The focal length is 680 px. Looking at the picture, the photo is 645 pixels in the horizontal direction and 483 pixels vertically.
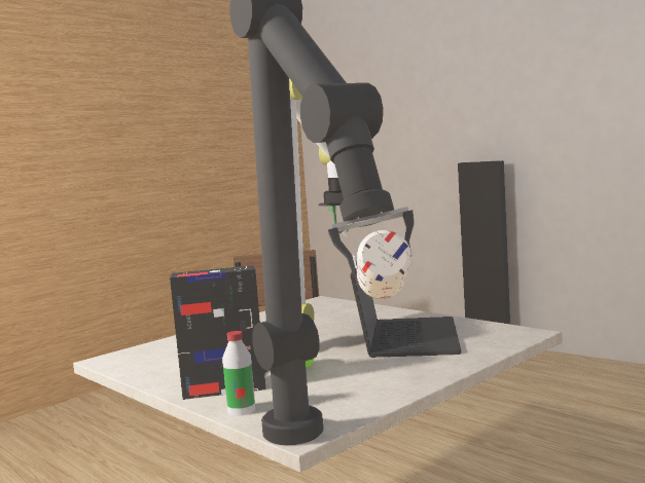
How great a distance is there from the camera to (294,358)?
1204 millimetres

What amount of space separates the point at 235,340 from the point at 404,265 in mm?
576

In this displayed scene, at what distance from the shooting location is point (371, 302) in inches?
76.10

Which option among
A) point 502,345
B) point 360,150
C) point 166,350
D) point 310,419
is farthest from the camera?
point 166,350

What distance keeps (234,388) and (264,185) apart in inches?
17.38

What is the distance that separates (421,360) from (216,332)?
496 millimetres

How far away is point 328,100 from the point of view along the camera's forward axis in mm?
957

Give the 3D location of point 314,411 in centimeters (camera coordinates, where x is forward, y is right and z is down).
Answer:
(125.9, -1.5, 31.4)

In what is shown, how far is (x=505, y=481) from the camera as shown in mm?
2698

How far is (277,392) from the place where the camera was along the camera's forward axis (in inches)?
48.01

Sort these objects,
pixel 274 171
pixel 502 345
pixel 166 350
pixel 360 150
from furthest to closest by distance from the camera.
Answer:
pixel 166 350
pixel 502 345
pixel 274 171
pixel 360 150

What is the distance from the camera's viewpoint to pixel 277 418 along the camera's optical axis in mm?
1231

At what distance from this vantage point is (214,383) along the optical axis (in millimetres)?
1480

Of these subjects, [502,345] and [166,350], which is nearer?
[502,345]

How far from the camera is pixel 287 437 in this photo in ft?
3.932

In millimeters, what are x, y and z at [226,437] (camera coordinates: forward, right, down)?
(1315, -184, 378)

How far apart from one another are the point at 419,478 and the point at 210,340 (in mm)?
1636

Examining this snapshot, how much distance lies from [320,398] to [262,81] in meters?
0.669

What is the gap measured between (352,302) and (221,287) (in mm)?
896

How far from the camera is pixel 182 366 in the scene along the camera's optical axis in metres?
1.466

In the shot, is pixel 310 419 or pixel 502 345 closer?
pixel 310 419

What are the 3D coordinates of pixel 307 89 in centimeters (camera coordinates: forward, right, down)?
(100.1, -2.3, -22.3)

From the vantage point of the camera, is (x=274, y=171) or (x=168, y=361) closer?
(x=274, y=171)
